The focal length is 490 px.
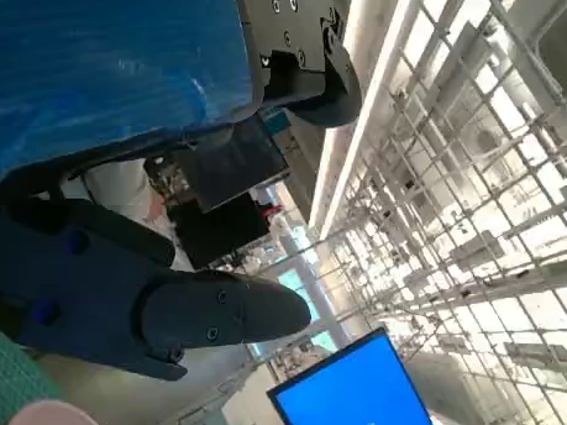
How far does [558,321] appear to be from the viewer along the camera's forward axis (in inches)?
151.81

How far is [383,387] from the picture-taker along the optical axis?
1.196 metres

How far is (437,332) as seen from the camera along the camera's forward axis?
17.907ft

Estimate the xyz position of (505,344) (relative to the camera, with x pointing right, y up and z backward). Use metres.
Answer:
(2.119, -1.257, -4.606)

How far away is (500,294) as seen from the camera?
4193 mm

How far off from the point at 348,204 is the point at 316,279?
41.06 inches

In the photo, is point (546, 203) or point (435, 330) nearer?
point (546, 203)

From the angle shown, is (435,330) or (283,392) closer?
(283,392)

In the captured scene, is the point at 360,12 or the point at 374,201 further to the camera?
the point at 374,201

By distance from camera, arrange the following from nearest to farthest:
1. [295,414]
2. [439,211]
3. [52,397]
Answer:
[52,397] → [295,414] → [439,211]

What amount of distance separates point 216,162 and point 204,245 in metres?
0.323

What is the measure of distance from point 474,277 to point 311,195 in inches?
76.77

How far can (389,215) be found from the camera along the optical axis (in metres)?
5.609

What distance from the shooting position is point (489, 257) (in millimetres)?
4353

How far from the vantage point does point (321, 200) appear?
560.0cm

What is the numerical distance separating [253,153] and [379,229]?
4.113m

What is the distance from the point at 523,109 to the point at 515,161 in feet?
1.556

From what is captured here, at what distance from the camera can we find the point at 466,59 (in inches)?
137.53

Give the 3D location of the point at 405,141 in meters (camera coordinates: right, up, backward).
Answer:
(1.188, 0.687, -4.837)

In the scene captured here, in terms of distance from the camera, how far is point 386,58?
3.889 m

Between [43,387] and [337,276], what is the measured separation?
5176 mm

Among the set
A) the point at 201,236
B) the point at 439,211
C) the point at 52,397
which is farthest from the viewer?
the point at 439,211

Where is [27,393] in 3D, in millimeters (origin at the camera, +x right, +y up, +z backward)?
(-247, -174, -444)
